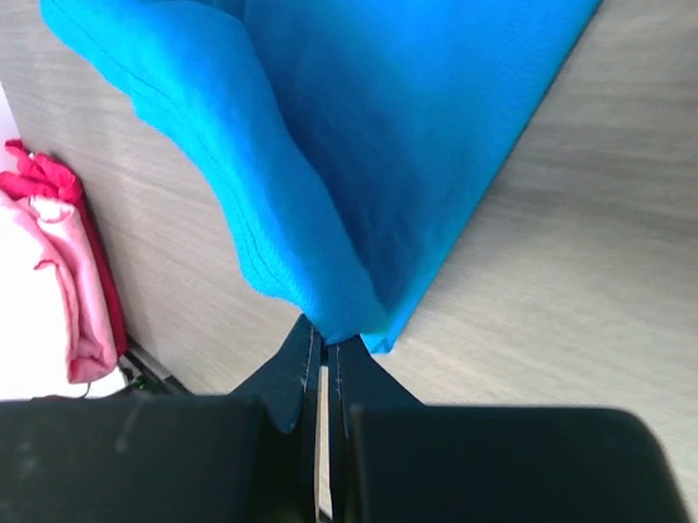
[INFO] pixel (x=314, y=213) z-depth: 14 cm
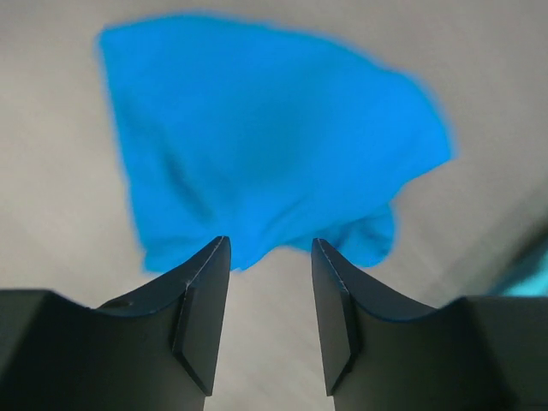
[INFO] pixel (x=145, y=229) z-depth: 28 cm
